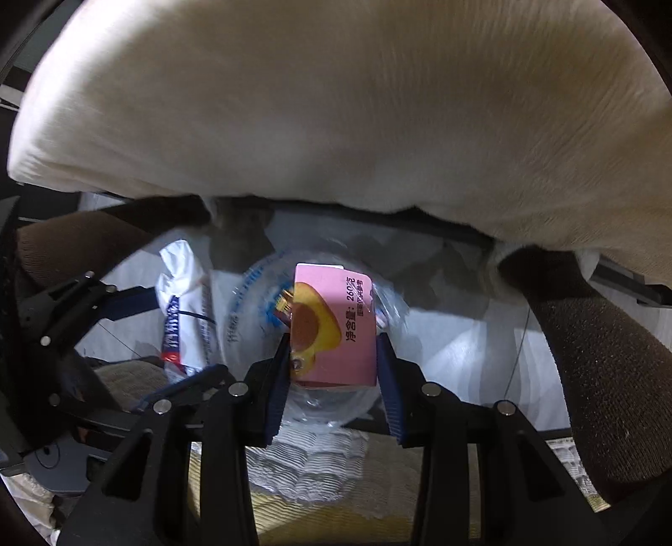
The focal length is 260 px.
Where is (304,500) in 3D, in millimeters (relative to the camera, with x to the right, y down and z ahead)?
(-29, 228, 192)

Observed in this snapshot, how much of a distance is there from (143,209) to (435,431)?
397mm

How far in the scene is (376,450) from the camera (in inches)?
11.57

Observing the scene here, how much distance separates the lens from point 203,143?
0.102m

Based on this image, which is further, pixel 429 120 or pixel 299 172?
pixel 299 172

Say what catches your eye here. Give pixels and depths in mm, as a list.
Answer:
- pink box (336, 328): 112 mm

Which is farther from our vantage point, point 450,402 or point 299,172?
point 299,172

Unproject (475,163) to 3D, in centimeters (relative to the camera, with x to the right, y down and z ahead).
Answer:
(5.6, -4.5, 8.3)

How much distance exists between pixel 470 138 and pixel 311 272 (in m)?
0.093

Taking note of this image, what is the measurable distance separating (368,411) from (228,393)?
0.423m

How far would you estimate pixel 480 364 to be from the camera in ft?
1.278

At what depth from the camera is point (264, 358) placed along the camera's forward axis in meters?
0.390

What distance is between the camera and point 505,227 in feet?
0.440

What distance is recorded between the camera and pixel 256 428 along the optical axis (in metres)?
0.063

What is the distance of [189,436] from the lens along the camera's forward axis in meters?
0.061

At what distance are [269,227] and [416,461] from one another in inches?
18.68

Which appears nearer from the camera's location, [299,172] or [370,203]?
[299,172]

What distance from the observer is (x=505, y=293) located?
28.0 centimetres
